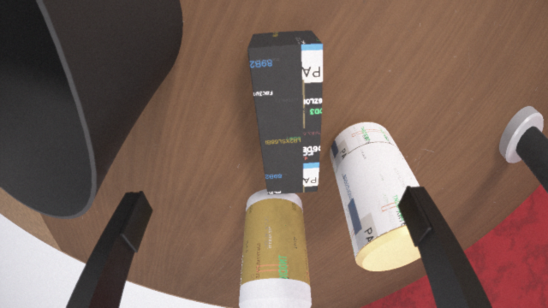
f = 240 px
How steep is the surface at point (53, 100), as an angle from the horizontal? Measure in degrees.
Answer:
85
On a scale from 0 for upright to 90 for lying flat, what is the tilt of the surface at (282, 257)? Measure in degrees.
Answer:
0
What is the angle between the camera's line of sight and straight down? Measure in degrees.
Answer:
40
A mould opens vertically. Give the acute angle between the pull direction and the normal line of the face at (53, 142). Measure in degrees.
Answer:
86
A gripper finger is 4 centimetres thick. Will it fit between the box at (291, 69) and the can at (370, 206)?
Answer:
No
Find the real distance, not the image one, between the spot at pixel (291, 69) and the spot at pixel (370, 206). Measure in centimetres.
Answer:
10
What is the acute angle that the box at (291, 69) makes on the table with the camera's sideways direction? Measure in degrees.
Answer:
86
